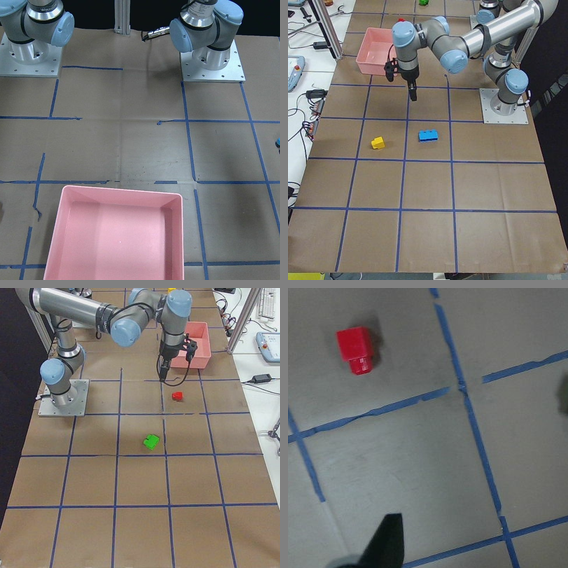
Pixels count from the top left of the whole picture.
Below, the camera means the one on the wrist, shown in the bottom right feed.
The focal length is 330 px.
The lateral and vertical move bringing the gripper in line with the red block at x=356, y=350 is 0.16 m left and 0.09 m up.
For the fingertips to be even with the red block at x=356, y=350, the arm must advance 0.25 m.
